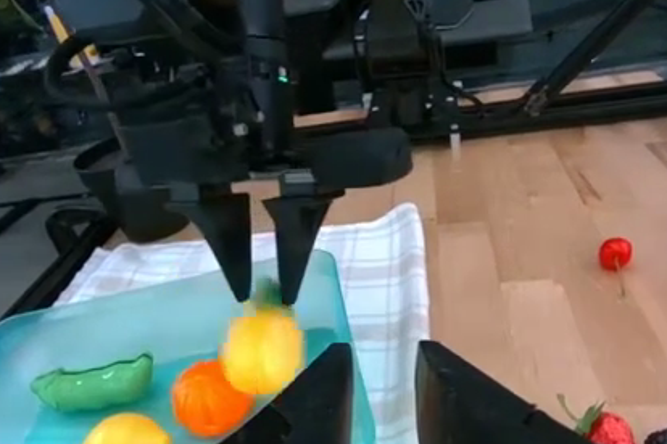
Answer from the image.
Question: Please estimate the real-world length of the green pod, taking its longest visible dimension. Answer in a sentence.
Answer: Based on the photo, the length of the green pod is estimated at 3.3 inches.

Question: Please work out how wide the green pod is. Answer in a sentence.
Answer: The real-world width of the green pod is close to 1.2 inches.

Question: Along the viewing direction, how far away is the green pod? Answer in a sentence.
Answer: Relative to the camera, the green pod sits at a depth of 14.3 inches.

